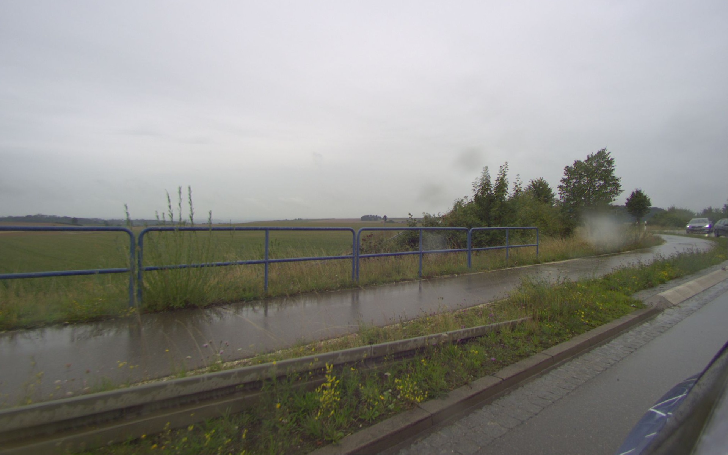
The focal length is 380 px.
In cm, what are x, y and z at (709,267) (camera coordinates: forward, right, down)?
(1191, 1110, 134)

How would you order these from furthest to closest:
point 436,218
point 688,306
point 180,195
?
1. point 436,218
2. point 688,306
3. point 180,195

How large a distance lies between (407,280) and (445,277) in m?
1.46

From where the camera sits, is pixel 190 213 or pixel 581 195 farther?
pixel 581 195

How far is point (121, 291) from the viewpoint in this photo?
545 cm

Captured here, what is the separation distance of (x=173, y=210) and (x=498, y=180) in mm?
13512

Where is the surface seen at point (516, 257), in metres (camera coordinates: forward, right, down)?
(12.34, 5.18, 1.07)

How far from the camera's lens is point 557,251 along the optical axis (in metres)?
13.7

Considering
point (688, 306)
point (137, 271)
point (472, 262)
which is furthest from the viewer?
point (472, 262)

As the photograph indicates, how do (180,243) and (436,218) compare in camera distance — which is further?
(436,218)

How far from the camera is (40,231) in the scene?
15.8 ft

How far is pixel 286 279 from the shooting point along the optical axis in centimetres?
726

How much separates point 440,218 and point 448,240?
185 cm

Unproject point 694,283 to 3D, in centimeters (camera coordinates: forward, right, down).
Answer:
(873, 778, 135)

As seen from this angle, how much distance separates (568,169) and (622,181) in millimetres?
3453

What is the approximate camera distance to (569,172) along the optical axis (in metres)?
27.8

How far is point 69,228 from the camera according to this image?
16.1 ft

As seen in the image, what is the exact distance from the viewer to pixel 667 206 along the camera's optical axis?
5899cm

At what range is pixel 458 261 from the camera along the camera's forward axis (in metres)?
10.5

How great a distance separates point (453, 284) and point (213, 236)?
6.38 m

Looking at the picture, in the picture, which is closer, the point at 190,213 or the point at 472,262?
the point at 190,213

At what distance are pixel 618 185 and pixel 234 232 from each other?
96.1 ft

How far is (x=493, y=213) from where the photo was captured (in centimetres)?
1537
